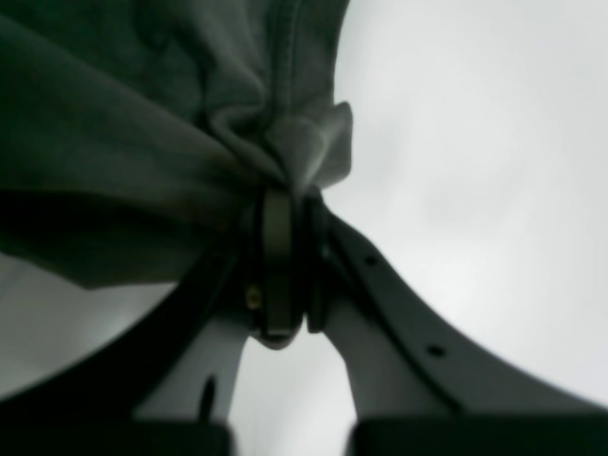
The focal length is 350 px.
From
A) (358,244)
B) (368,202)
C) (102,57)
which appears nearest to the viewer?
(358,244)

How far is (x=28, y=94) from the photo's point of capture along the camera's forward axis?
0.118 metres

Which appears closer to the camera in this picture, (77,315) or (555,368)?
(77,315)

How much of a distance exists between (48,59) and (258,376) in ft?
0.523

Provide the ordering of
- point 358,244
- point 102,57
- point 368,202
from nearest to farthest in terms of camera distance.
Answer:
1. point 358,244
2. point 102,57
3. point 368,202

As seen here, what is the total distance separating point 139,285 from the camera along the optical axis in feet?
0.468

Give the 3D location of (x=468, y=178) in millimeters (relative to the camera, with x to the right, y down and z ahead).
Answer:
(83, -25, 179)

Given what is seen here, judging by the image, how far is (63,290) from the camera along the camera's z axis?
14.5cm

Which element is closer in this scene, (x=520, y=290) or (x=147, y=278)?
(x=147, y=278)

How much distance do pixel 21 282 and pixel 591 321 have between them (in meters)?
0.297

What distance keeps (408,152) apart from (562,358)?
0.155 metres

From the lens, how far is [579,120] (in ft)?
0.612

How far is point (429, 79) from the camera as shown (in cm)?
16.8

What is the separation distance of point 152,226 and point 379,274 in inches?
3.68

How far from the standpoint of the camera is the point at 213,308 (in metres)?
0.069

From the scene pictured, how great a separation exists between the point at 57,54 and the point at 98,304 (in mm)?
98

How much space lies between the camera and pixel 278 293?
9.7 centimetres

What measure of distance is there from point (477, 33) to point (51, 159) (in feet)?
0.635

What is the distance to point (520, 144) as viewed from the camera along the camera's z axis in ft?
0.597

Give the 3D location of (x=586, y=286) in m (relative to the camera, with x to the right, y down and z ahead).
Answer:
(0.162, 0.034, 0.202)

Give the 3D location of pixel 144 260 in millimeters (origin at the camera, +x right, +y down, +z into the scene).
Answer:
(-64, 13, 137)

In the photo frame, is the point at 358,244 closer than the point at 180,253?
Yes

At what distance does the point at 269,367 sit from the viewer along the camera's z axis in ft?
0.570
